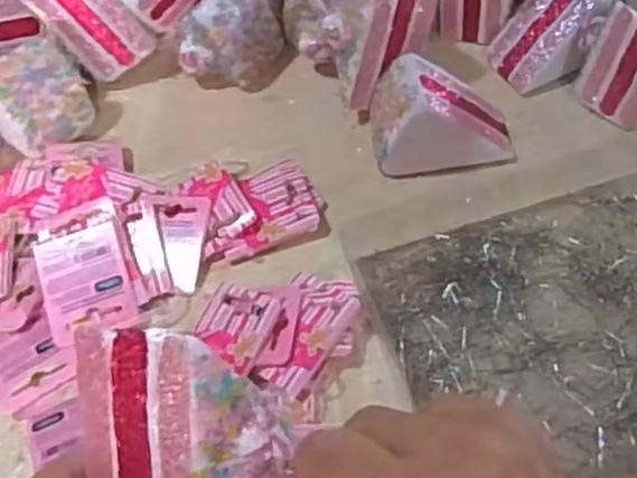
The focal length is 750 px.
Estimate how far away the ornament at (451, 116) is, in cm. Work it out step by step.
Endpoints: (368, 122), (505, 122)
True size ≈ 8.9 cm
Size in pixels = 505 - 368 = 137 px
Distance = focal length * true size / size in pixels = 750 * 8.9 / 137 = 48.7 cm
